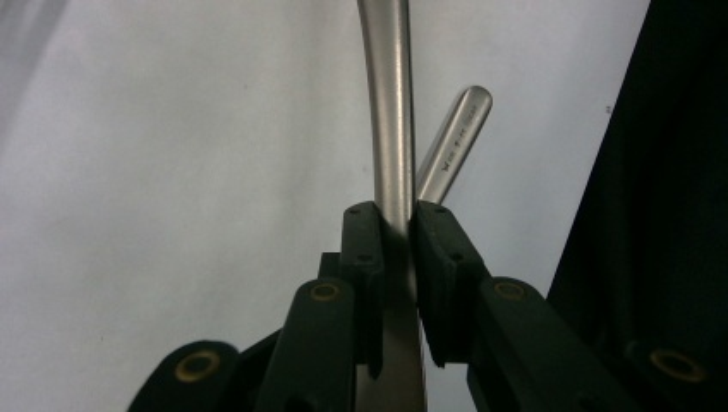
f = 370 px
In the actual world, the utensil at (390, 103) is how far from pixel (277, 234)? About 77 mm.
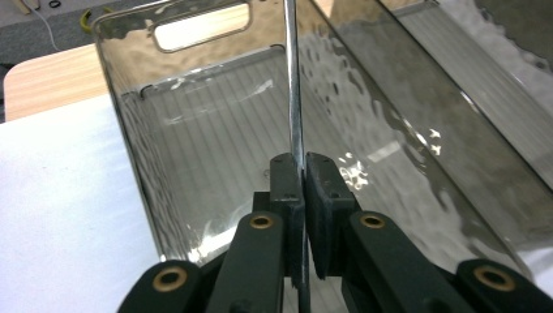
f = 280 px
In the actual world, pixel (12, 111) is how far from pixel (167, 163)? About 171 mm.
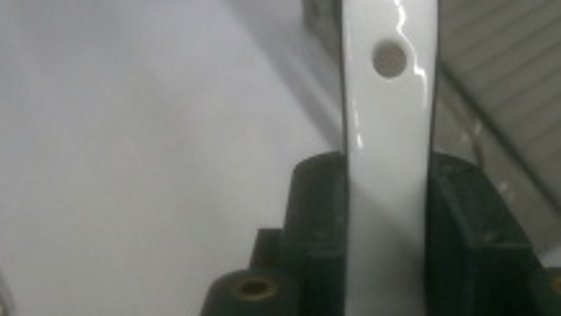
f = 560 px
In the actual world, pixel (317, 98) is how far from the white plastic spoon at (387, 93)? About 165 mm.
